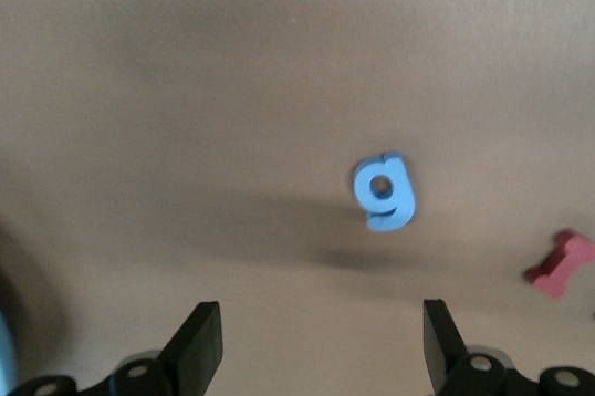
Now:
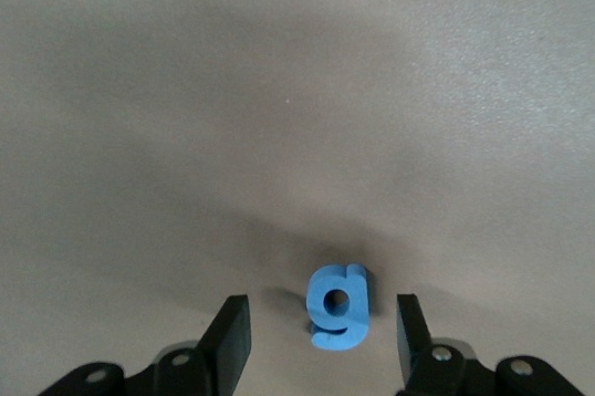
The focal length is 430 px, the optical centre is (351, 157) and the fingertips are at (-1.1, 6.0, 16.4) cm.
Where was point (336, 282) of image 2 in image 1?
[377, 169]
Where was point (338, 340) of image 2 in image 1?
[390, 220]
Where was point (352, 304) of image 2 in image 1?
[396, 185]
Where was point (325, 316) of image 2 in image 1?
[374, 201]
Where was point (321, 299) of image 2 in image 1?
[367, 186]
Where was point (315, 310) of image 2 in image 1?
[365, 197]
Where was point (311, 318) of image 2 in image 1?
[362, 205]
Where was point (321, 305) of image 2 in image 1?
[368, 192]
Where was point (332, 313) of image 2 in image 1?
[380, 197]
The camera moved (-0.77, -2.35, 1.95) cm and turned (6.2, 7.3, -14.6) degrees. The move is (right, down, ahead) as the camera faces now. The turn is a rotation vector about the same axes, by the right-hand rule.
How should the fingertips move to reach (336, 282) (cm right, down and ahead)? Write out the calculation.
In image 1: (377, 169)
Lens distortion: small
Corrected for the turn = (377, 169) rotated by (-6.2, -7.3, 14.6) degrees = (313, 215)
Disparity in y = 215 - 282 = -67 px
Pixels from centre = 215 - 157 = 58 px
Depth = (focal length · move down - pixels from centre · move ahead) / disparity = (430 · (-2.35) - 58 · 1.95) / (-67) = (-1010.5 - 113.1) / (-67) = -1123.6 / (-67) = 16.8 cm
Right of the camera = (x - centre x) · depth / focal length = (336 - 351) · 16.8 / 430 = -0.6 cm
Down from the camera = (y - centre y) · depth / focal length = (282 - 157) · 16.8 / 430 = 4.9 cm
From the fingertips = (right, down, depth) - fingertips = (-0.6, 4.9, 16.8) - (-1.1, 6.0, 16.4) = (0.5, -1.1, 0.4) cm
Would closing now pinch that exact spot? maybe
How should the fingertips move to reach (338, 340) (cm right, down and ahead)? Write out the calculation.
In image 1: (390, 220)
Lens distortion: small
Corrected for the turn = (390, 220) rotated by (-6.2, -7.3, 14.6) degrees = (312, 269)
Disparity in y = 269 - 340 = -71 px
Pixels from centre = 269 - 157 = 112 px
Depth = (focal length · move down - pixels from centre · move ahead) / disparity = (430 · (-2.35) - 112 · 1.95) / (-71) = (-1010.5 - 218.4) / (-71) = -1228.9 / (-71) = 17.3 cm
Right of the camera = (x - centre x) · depth / focal length = (338 - 351) · 17.3 / 430 = -0.5 cm
Down from the camera = (y - centre y) · depth / focal length = (340 - 157) · 17.3 / 430 = 7.4 cm
From the fingertips = (right, down, depth) - fingertips = (-0.5, 7.4, 17.3) - (-1.1, 6.0, 16.4) = (0.6, 1.4, 0.9) cm
Would closing now pinch that exact spot? maybe
